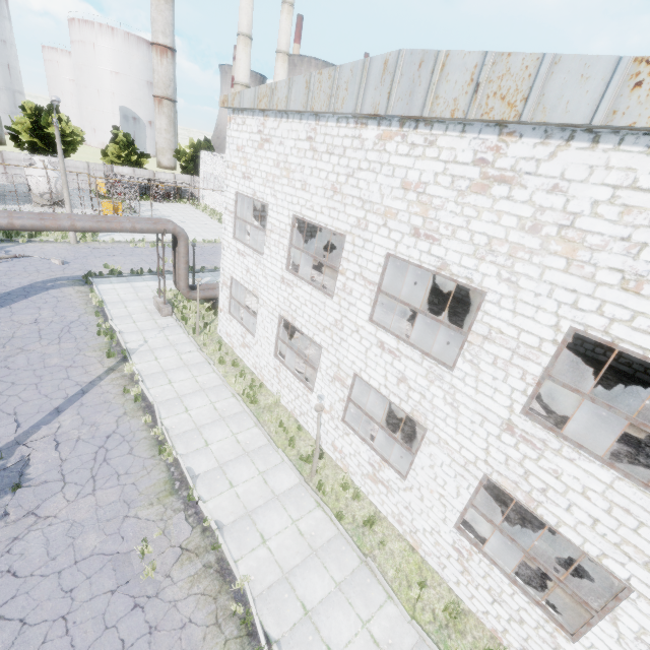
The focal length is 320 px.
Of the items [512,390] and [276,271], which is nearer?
[512,390]

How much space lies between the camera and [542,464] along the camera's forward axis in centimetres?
671

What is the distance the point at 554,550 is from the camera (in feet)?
33.2

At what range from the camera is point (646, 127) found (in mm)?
4691

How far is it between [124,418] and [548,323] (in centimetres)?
1355

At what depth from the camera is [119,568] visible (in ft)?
26.1

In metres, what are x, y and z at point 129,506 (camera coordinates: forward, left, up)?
(9.34, 5.62, -5.21)

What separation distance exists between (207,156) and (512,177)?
177ft

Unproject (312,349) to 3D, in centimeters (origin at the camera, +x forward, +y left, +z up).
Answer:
(1817, 71, -139)

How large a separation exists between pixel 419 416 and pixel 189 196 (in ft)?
177

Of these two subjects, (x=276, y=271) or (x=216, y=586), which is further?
(x=276, y=271)

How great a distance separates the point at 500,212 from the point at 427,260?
1.87 m

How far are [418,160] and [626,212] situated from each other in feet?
13.7

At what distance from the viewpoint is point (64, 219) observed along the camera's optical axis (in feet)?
47.4

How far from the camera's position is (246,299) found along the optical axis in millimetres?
18531

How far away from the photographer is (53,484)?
9.47m

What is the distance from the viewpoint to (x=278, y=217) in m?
12.4

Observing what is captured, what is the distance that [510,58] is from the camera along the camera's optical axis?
227 inches

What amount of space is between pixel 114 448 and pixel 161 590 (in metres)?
4.97

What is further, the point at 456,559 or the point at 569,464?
the point at 456,559

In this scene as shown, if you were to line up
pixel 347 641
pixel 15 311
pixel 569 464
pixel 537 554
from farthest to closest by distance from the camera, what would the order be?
pixel 15 311, pixel 537 554, pixel 347 641, pixel 569 464

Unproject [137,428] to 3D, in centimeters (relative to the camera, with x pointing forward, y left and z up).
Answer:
(1180, 680, -374)

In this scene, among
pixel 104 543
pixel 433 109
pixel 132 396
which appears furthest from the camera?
pixel 132 396
